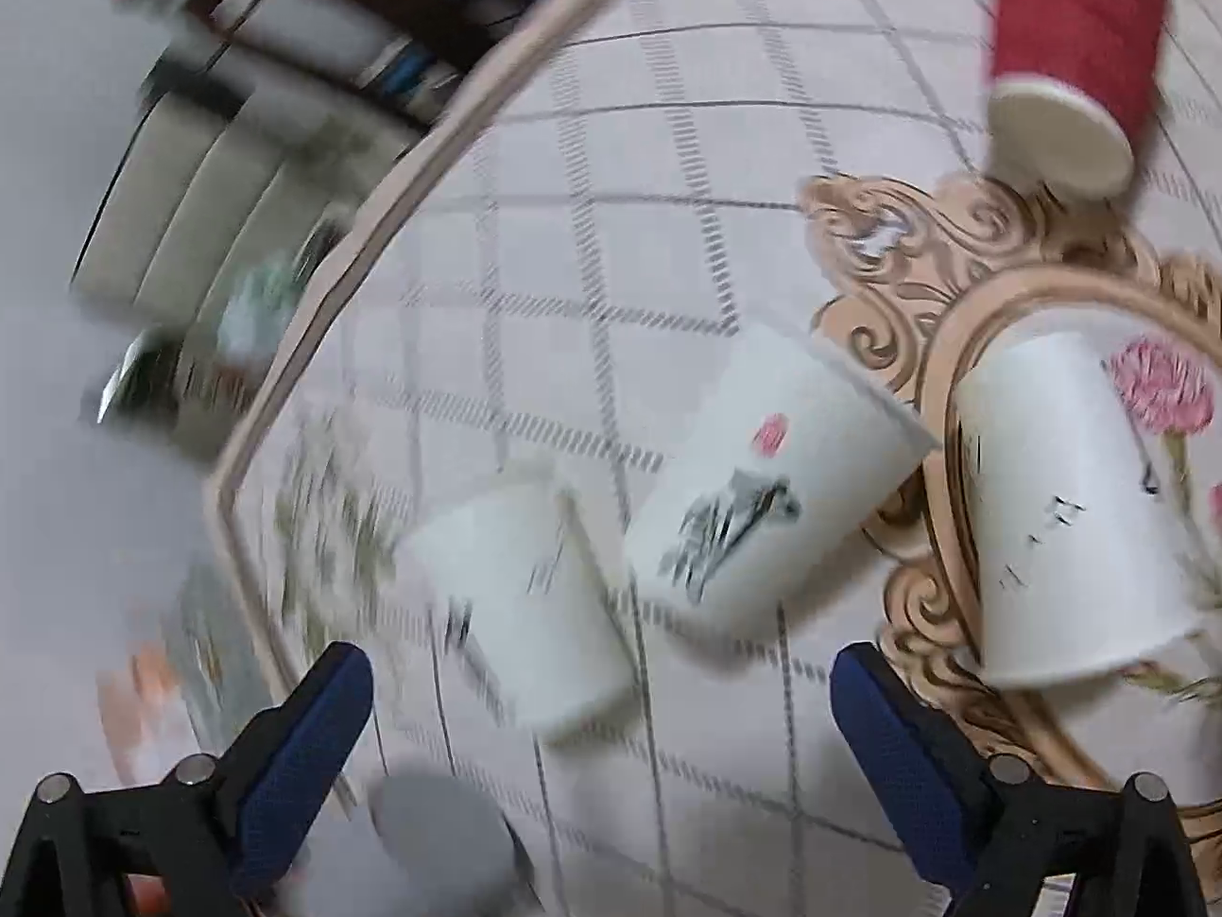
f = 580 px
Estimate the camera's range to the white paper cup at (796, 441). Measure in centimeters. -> 15.7 cm
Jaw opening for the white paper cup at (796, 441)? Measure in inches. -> 2.3 in
